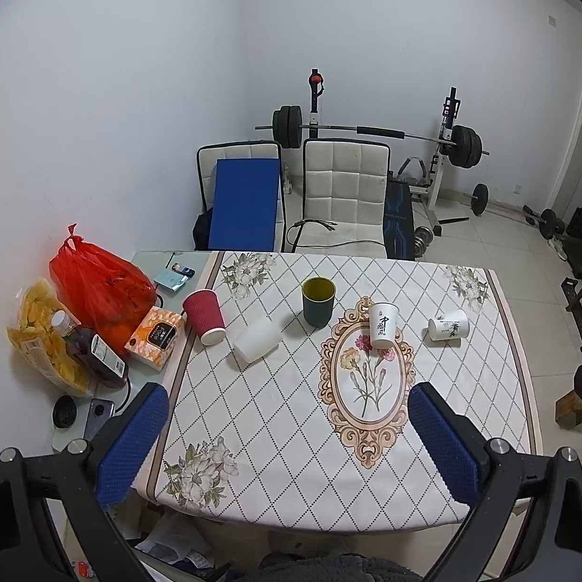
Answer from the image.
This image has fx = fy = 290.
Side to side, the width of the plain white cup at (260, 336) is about 9.6 centimeters.
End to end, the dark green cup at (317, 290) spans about 11.8 centimeters.
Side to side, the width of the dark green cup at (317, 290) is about 6.5 centimeters.
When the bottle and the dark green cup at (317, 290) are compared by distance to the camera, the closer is the bottle.
